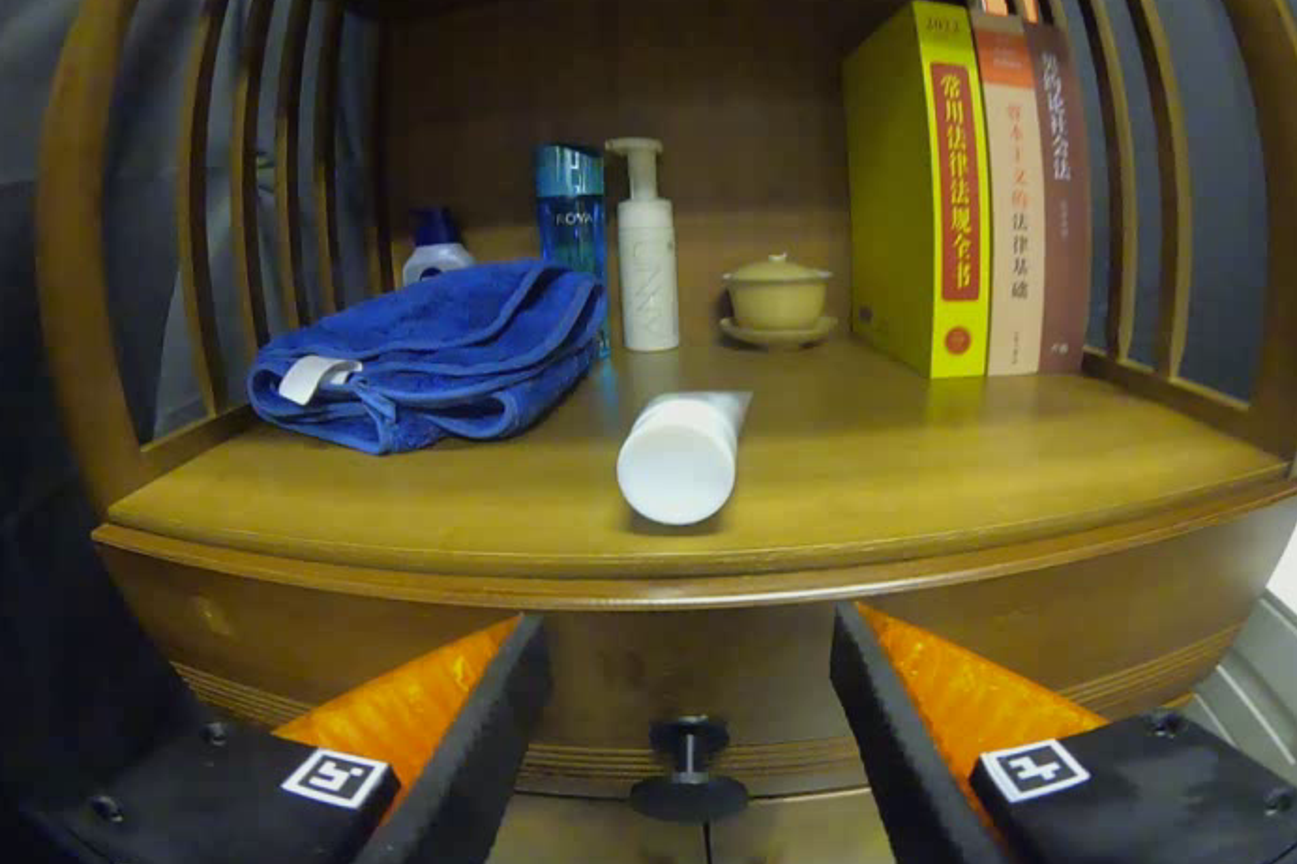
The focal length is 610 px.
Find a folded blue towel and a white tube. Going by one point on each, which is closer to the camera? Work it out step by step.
Folded blue towel: pixel (433, 353), depth ≈ 27.8 cm
White tube: pixel (679, 450), depth ≈ 18.0 cm
Depths: 18.0 < 27.8
Answer: white tube
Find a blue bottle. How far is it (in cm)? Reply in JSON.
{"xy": [572, 210], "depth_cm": 43.5}
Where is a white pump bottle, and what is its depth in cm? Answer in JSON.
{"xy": [645, 246], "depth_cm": 46.1}
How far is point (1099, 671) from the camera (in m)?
0.183
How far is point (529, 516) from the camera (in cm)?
20.4
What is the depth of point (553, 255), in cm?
44.8
